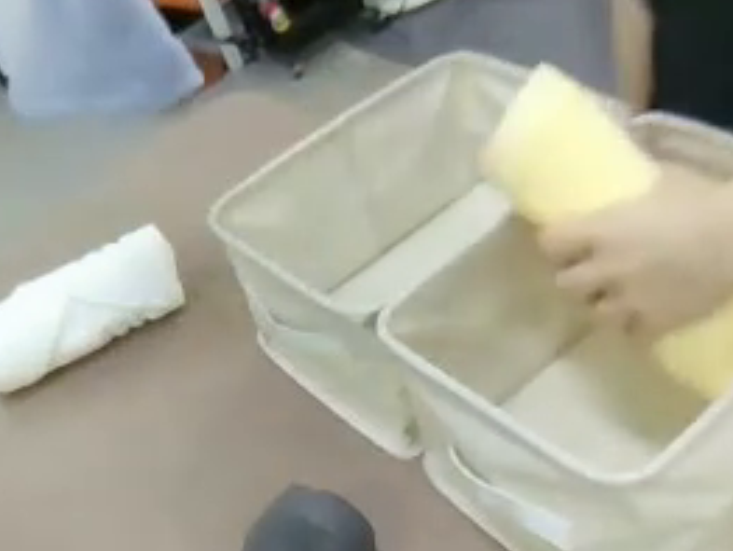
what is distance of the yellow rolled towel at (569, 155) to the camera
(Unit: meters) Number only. 0.594
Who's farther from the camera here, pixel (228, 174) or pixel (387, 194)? pixel (228, 174)
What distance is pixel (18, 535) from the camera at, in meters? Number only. 0.774
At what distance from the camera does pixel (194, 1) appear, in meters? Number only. 3.467
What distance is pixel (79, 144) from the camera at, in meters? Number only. 3.410
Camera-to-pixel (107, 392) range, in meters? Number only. 0.885
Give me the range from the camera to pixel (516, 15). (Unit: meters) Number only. 3.240
